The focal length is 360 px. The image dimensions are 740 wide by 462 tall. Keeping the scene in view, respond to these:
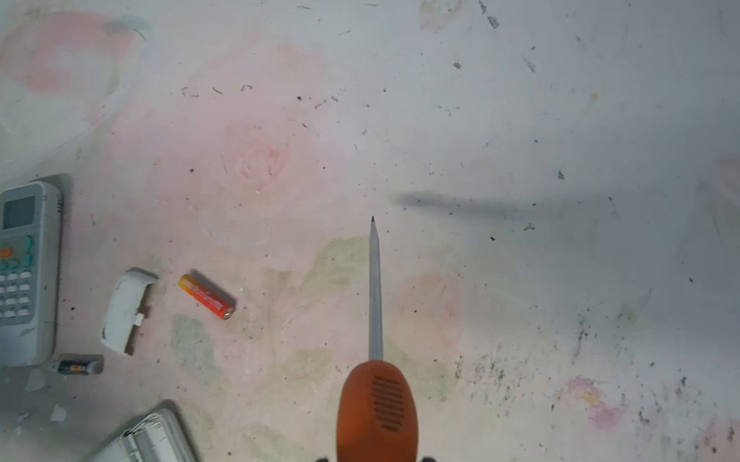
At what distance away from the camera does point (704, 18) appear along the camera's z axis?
0.683 feet

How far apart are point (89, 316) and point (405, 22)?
30.9 centimetres

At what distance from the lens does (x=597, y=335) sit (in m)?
0.18

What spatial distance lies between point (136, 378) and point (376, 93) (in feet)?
0.83

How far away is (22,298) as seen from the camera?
0.27 m

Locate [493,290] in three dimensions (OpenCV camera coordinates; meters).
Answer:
(0.070, 0.033, 0.202)

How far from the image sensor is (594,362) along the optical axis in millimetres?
181

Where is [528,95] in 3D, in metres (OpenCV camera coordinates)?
(0.094, -0.074, 0.223)

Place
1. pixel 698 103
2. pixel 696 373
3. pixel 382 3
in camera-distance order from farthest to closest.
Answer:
pixel 382 3 > pixel 698 103 > pixel 696 373

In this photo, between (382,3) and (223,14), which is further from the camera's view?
(223,14)

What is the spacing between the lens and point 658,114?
20.2cm

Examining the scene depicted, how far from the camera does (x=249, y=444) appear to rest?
8.58 inches

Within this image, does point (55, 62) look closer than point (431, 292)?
No

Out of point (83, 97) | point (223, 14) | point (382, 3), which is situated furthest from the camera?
point (83, 97)

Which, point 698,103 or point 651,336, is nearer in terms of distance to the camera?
point 651,336

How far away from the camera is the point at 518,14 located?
0.24 meters

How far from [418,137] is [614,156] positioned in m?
0.11

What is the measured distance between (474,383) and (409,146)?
140 mm

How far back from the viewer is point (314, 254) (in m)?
0.23

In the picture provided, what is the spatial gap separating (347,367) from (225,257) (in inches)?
4.50

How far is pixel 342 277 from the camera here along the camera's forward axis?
227 millimetres

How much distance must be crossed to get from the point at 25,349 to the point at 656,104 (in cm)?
44.5

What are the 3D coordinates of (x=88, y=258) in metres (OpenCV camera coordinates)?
(-0.224, 0.022, 0.285)
